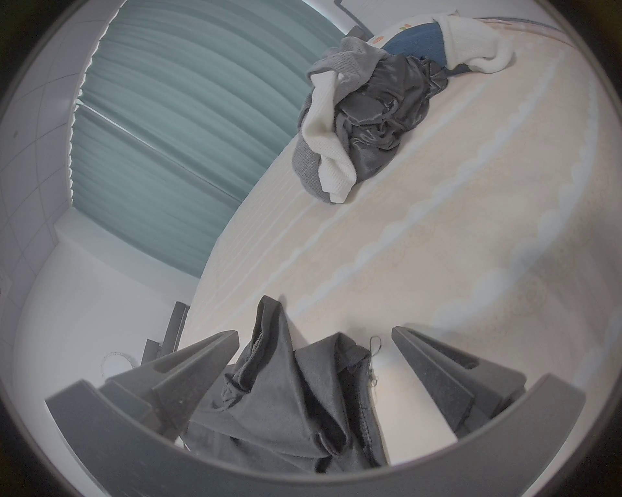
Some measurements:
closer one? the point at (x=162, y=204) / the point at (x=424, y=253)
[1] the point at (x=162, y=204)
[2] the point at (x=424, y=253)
[2] the point at (x=424, y=253)
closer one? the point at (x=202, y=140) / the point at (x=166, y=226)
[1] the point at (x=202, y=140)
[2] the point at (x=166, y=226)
[1] the point at (x=202, y=140)
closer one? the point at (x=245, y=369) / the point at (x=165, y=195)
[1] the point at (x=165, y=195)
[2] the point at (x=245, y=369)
[2] the point at (x=245, y=369)
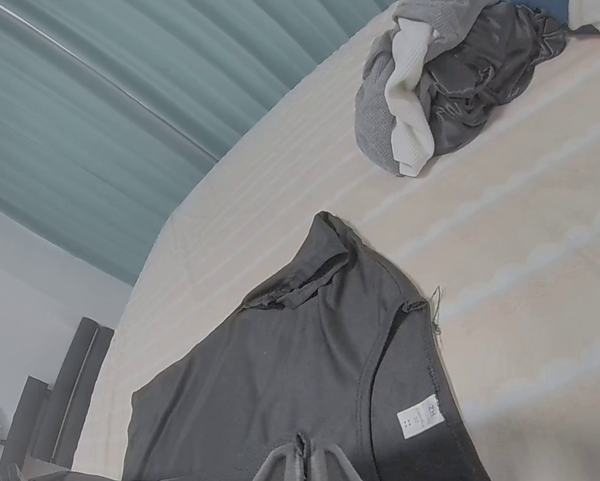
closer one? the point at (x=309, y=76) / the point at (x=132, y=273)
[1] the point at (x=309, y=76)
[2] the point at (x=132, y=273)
[1] the point at (x=309, y=76)
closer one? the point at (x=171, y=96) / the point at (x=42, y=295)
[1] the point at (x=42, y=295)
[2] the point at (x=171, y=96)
[2] the point at (x=171, y=96)
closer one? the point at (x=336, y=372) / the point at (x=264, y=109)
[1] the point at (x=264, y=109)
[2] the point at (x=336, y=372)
[2] the point at (x=336, y=372)
